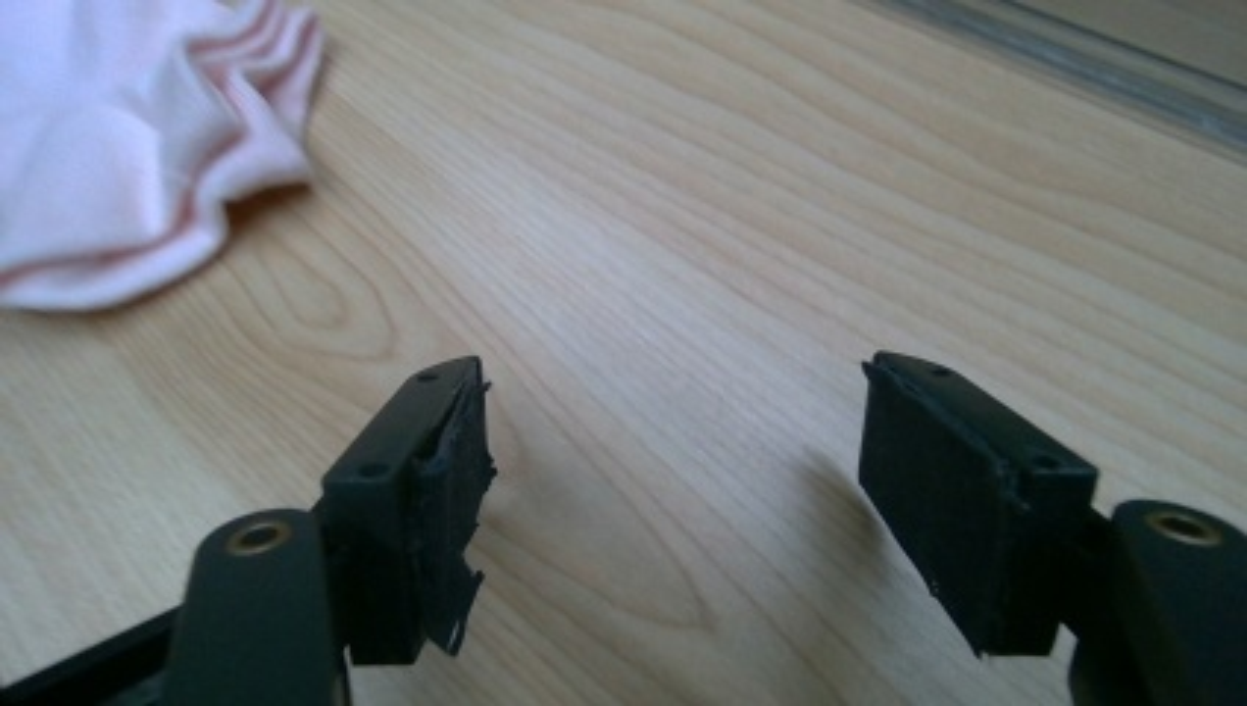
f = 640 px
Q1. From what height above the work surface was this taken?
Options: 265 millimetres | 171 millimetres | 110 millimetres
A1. 110 millimetres

